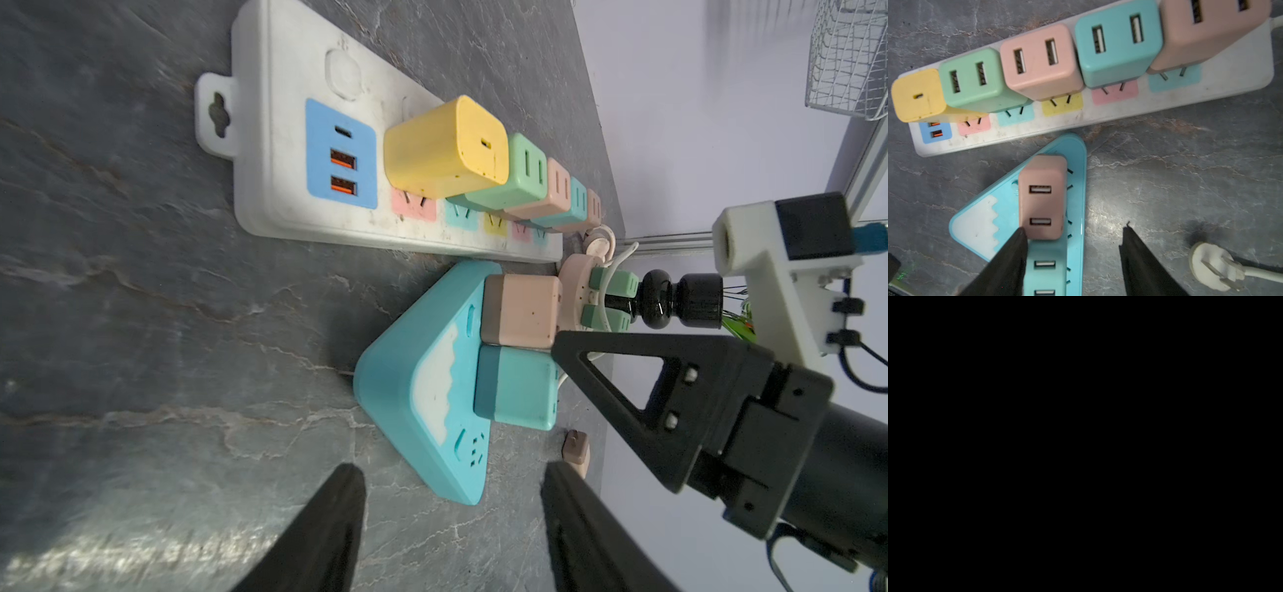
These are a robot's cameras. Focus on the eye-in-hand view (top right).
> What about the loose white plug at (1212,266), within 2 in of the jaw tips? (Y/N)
N
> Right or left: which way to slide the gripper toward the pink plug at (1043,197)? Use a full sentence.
To bring the tool in line with the pink plug at (1043,197), nudge it left.
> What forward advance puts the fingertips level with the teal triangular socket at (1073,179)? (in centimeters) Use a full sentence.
The forward offset of the teal triangular socket at (1073,179) from the gripper's fingertips along the gripper's axis is 4.6 cm.
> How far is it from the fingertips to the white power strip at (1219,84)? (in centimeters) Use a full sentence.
From the end effector fingertips to the white power strip at (1219,84) it is 13.8 cm.
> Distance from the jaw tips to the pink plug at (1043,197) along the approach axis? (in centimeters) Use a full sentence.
Depth-wise, along the approach, the pink plug at (1043,197) lies in front of the fingers by 1.1 cm.
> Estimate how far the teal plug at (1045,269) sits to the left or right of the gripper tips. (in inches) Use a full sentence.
Compared with the fingertips, the teal plug at (1045,269) sits off to the side by 0.7 in left.
